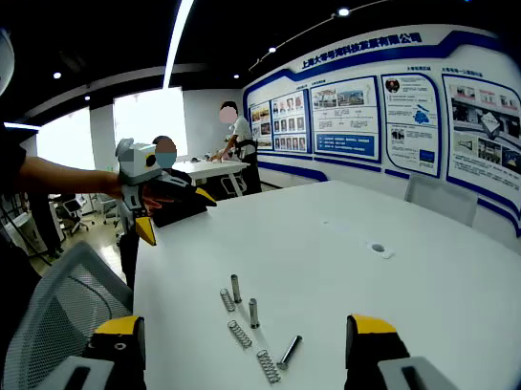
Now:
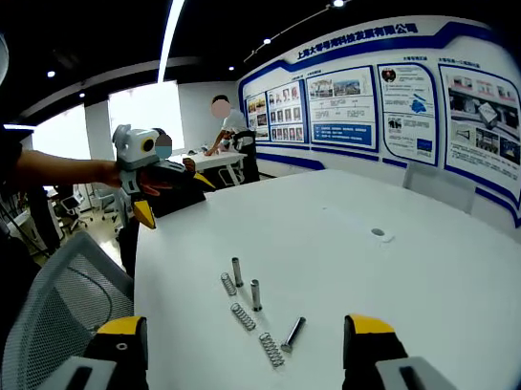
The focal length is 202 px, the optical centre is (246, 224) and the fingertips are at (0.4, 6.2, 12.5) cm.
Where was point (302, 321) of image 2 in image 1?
[298, 340]
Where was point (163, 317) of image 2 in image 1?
[162, 330]
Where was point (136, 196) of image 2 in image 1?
[137, 212]
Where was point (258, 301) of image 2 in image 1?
[256, 319]
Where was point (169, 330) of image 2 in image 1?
[168, 343]
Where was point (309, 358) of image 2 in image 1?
[305, 375]
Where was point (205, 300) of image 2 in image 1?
[203, 315]
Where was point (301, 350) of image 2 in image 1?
[297, 368]
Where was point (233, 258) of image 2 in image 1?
[232, 275]
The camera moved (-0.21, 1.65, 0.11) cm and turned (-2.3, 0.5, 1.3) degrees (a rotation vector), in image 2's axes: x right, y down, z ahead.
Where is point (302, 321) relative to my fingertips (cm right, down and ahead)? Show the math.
In image 1: (298, 340)
Lens distortion: too large to triangulate
Depth by eye ~ 26.2 cm
Right of the camera ~ 8.1 cm
Down from the camera ~ 14.2 cm
From the fingertips = (right, down, depth) - fingertips = (8.1, 14.2, 26.2) - (0.4, 6.2, 12.5) = (7.7, 8.0, 13.7) cm
Is that point where the fingertips would close? no
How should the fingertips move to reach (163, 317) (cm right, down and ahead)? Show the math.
In image 1: (162, 330)
Lens distortion: too large to triangulate
Depth by eye ~ 29.4 cm
Right of the camera ~ -13.9 cm
Down from the camera ~ 15.8 cm
From the fingertips = (right, down, depth) - fingertips = (-13.9, 15.8, 29.4) - (0.4, 6.2, 12.5) = (-14.3, 9.6, 16.9) cm
Is that point where the fingertips would close? no
